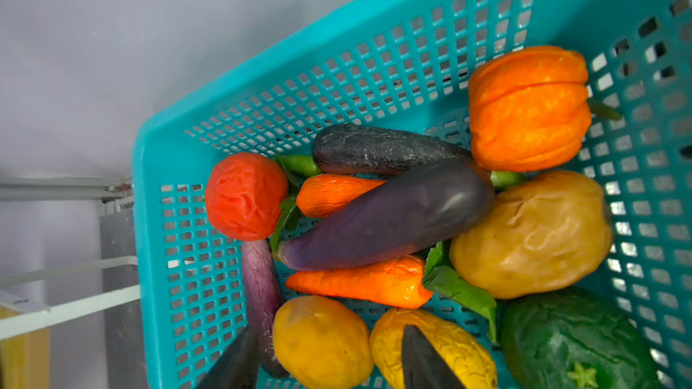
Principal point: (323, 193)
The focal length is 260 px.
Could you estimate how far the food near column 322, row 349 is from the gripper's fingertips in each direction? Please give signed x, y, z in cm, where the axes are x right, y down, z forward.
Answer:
[-0.5, 6.2, 10.4]
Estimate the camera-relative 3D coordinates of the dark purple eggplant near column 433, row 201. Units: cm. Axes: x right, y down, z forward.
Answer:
[5.9, 0.6, 14.9]
